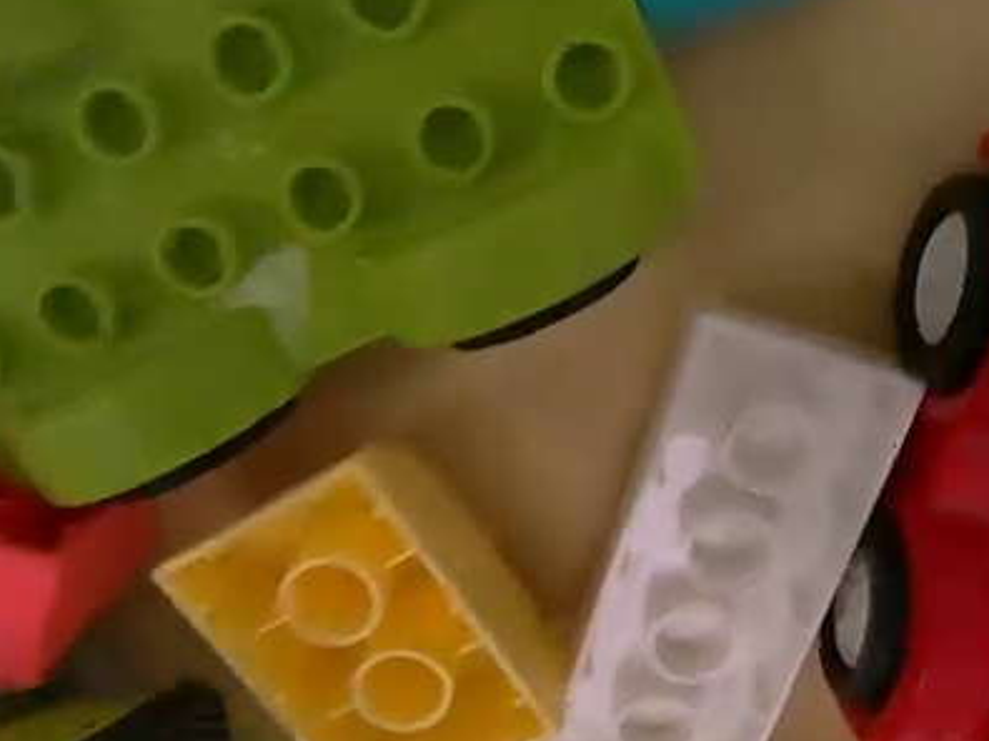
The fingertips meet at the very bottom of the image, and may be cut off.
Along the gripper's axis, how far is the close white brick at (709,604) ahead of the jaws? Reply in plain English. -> Ignoring sideways offset, the close white brick at (709,604) is ahead of the fingertips along the gripper's pointing direction by 0.042 meters.
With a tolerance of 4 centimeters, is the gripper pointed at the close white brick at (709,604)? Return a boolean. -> True
